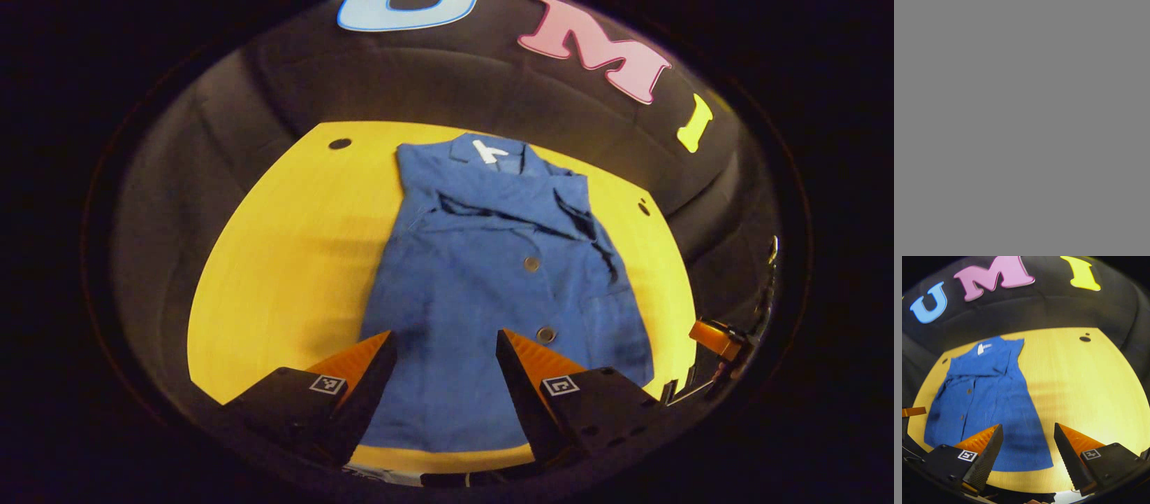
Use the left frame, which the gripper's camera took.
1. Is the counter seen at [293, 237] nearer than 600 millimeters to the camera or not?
yes
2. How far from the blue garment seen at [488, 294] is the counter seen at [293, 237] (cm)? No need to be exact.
30
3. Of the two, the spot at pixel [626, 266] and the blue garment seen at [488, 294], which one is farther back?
spot at pixel [626, 266]
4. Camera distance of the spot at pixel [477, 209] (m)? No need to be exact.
0.34
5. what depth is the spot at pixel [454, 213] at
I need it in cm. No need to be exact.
34
